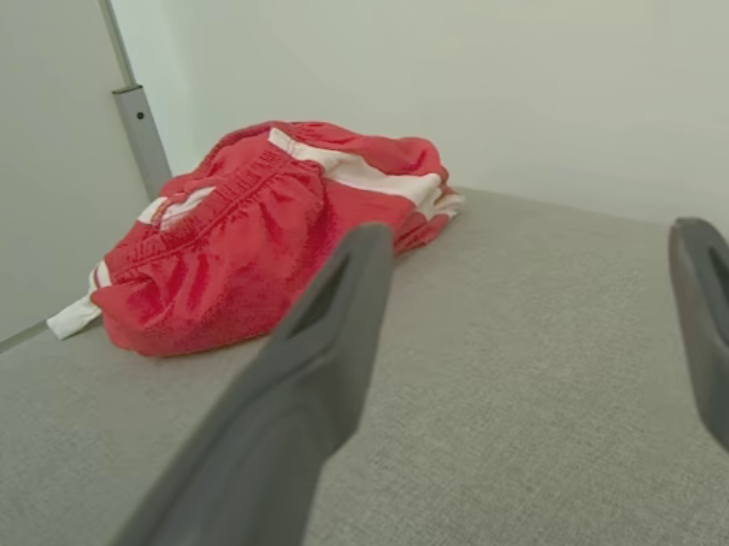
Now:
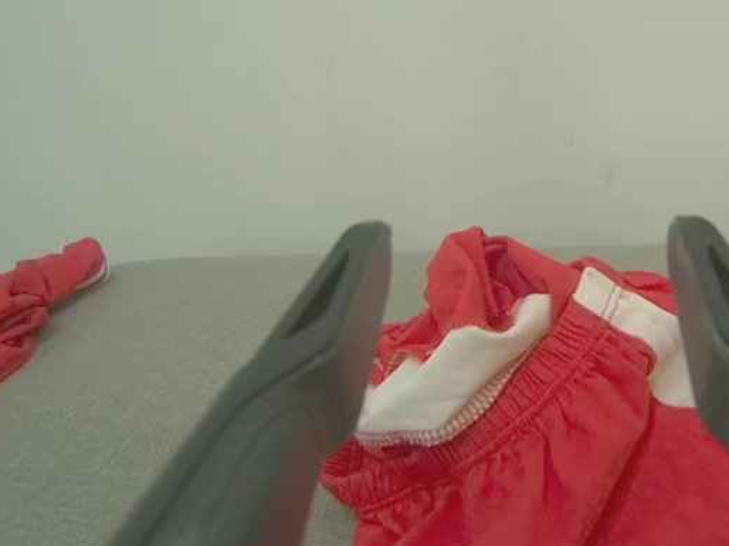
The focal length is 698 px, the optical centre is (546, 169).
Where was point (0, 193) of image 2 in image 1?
[316, 92]
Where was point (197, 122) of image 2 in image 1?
[507, 54]
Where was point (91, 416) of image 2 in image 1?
[411, 363]
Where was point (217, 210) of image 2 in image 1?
[509, 146]
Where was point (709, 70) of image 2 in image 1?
out of view
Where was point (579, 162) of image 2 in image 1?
out of view
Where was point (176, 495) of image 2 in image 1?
on the gripper
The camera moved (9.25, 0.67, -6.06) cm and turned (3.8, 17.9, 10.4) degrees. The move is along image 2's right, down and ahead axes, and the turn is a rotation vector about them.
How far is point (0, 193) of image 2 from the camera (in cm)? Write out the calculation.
Same point in image 1: (316, 92)
Lens distortion: too large to triangulate
Depth by eye: about 84.2 cm
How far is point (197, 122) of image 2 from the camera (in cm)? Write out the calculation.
Same point in image 1: (507, 54)
Lens distortion: small
Corrected for the turn = (507, 54) rotated by (-3.8, -17.9, -10.4) degrees = (261, 125)
Shift in x = 261 - 197 = 64 px
Pixels from centre = 261 - 546 = -285 px
Depth = (focal length * move right - pixels from centre * move ahead) / shift = (698 * 9.25 - (-285) * (-6.06)) / 64 = (6456.5 - 1727.1) / 64 = 4729.4 / 64 = 73.9 cm
